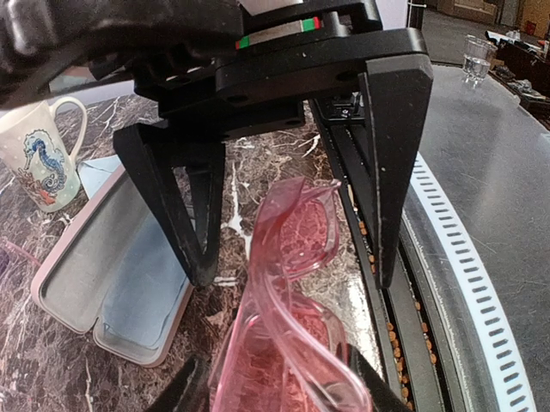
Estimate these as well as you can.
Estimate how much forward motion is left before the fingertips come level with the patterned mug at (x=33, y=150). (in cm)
About 21 centimetres.
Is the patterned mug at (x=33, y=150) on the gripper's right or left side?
Left, I think.
